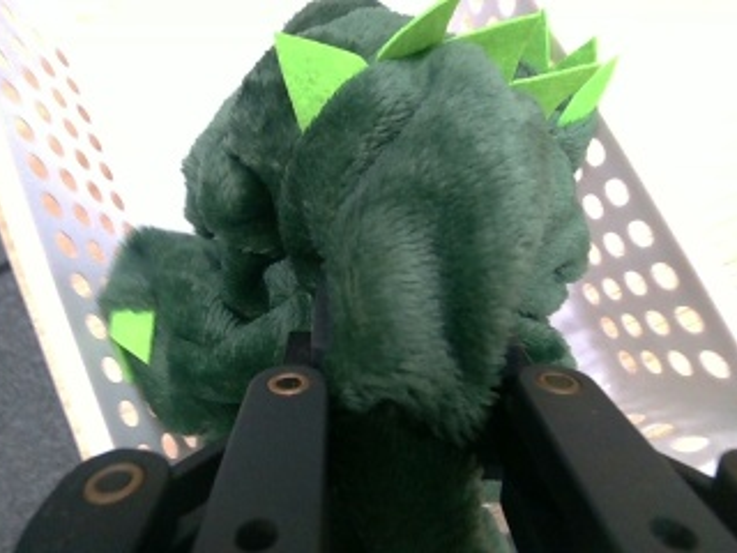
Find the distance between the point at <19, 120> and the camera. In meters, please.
0.154
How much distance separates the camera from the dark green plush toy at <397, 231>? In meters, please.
0.069
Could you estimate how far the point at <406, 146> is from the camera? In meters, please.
0.074
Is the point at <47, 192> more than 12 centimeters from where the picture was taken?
Yes
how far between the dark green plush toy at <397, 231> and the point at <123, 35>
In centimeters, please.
21.7
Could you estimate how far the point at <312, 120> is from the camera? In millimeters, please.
81
